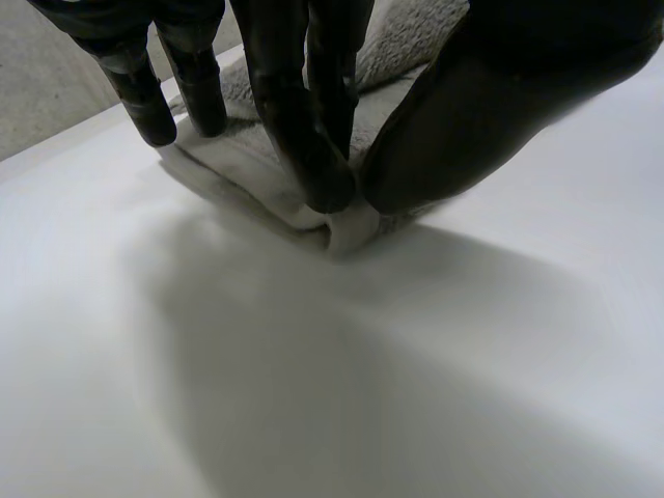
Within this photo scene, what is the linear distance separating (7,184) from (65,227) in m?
0.161

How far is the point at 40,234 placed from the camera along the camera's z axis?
0.762 ft

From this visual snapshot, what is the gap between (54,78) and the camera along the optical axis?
504 millimetres

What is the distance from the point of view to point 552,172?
189 mm

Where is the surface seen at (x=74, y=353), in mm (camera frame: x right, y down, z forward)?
(-104, 40, 162)

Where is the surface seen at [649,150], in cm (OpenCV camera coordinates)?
(14.7, -4.7, 18.7)

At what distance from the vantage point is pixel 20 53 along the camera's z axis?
47.7 cm

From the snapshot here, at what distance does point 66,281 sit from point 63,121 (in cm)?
43.4

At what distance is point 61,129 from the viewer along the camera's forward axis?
522 millimetres

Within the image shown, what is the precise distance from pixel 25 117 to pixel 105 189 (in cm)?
34.7

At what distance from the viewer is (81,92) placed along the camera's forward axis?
527mm

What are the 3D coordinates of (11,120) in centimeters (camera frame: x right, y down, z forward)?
(-38.8, -15.9, 48.7)

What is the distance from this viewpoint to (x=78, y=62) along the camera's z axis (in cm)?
51.6

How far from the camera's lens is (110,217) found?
0.234 metres

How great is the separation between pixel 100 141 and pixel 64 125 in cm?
21.6

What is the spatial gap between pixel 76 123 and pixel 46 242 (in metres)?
0.390

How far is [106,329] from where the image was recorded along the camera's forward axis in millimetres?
169

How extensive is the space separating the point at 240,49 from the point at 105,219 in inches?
18.52
